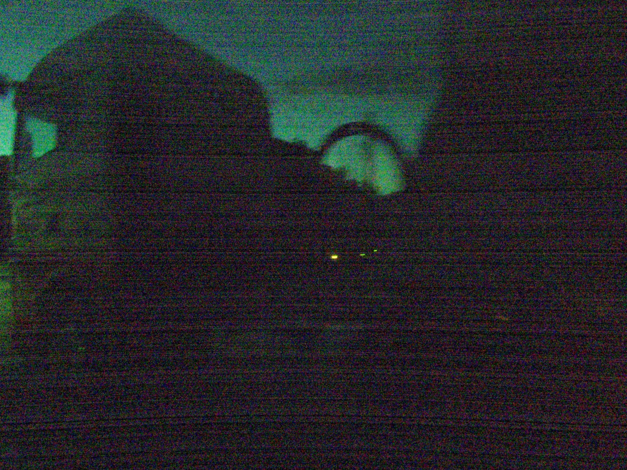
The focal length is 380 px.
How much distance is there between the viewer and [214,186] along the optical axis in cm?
333

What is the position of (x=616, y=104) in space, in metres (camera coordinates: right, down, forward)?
(1.62, -0.67, 2.19)

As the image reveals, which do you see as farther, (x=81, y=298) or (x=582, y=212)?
(x=81, y=298)

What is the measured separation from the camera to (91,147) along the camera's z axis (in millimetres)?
3473

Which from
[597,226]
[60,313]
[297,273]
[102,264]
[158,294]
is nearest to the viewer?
[597,226]

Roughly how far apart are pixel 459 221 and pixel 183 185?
206cm

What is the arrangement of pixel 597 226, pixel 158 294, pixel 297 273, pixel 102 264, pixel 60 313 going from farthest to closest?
pixel 297 273, pixel 60 313, pixel 102 264, pixel 158 294, pixel 597 226

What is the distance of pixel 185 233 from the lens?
3084mm

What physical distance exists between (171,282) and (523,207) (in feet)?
8.63

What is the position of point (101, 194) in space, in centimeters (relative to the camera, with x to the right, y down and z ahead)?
(-186, -34, 327)

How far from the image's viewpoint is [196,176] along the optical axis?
308cm

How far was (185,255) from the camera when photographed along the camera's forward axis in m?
2.99

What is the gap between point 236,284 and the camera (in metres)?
4.19

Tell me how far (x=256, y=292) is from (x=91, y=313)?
63.2 inches

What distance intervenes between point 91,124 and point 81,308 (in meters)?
1.62

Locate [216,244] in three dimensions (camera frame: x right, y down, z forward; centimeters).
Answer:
(-88, 8, 342)

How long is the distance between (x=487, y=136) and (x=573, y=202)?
28.5 inches

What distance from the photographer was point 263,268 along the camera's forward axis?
13.7 feet

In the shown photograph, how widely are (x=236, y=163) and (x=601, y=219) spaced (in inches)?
108

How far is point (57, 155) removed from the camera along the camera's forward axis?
11.8ft

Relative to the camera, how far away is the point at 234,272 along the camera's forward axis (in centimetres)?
348

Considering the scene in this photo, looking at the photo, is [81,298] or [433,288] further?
[81,298]
